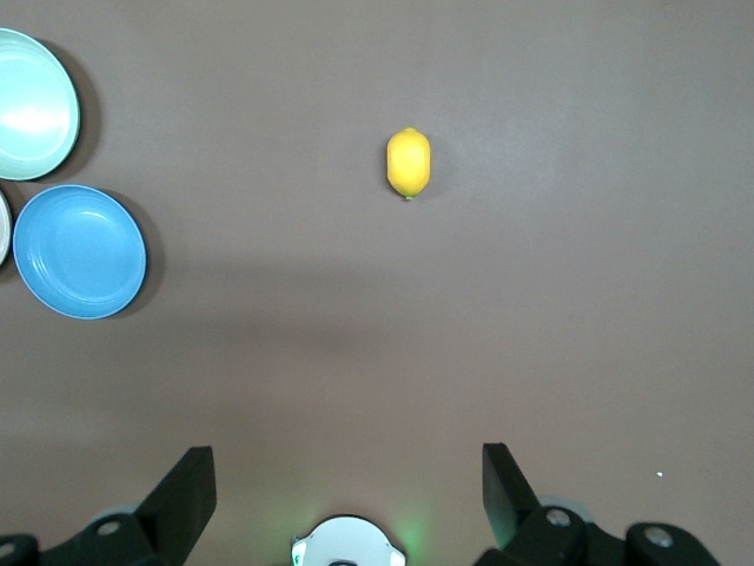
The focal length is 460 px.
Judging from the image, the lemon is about 3.7 inches long.
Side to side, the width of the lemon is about 2.2 inches.
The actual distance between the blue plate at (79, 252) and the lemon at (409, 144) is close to 20.3 inches.
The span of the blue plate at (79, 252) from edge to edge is 7.9 inches.
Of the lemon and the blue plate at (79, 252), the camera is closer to the lemon.
